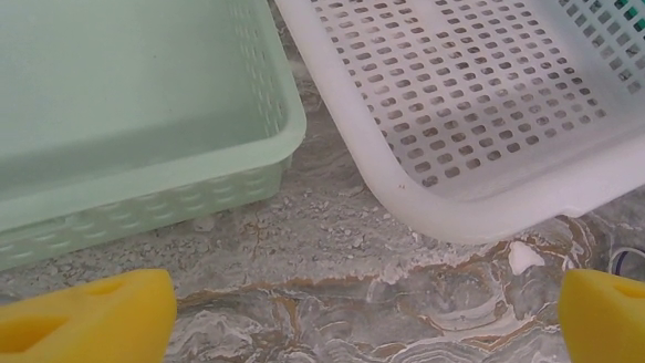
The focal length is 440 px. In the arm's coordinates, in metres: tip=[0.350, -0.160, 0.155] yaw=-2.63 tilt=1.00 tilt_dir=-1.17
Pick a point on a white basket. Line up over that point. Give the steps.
White basket: at (498, 24)
Where the gripper would land: (318, 349)
Error right in the image ≈ 0.121 m
Error up in the image ≈ 0.220 m
Image right, in the arm's axes = (cos(yaw), sin(yaw)) = (cos(-2.63), sin(-2.63)) = (-0.872, -0.490)
Image up, in the arm's axes = (-sin(yaw), cos(yaw)) = (0.490, -0.872)
Move = error right × image right + error up × image up = 0.121 × (-0.872, -0.490) + 0.220 × (0.490, -0.872) = (0.002, -0.251) m
New position = tip + move = (0.350, -0.160) + (0.002, -0.251) = (0.352, -0.411) m
Distance to move = √(0.002² + (-0.251)²) = 0.251 m
Lined up before the move (within 0.02 m)? 0.251 ≥ 0.02, so no
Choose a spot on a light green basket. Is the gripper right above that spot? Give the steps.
Light green basket: at (151, 109)
Where the gripper would land: (318, 349)
Error right in the image ≈ -0.106 m
Error up in the image ≈ 0.122 m
Image right, in the arm's axes = (cos(yaw), sin(yaw)) = (cos(-2.63), sin(-2.63)) = (-0.872, -0.490)
Image up, in the arm's axes = (-sin(yaw), cos(yaw)) = (0.490, -0.872)
Move = error right × image right + error up × image up = -0.106 × (-0.872, -0.490) + 0.122 × (0.490, -0.872) = (0.152, -0.054) m
New position = tip + move = (0.350, -0.160) + (0.152, -0.054) = (0.502, -0.214) m
Distance to move = √(0.152² + (-0.054)²) = 0.161 m
Lined up (within 0.02 m)? 0.161 ≥ 0.02, so no
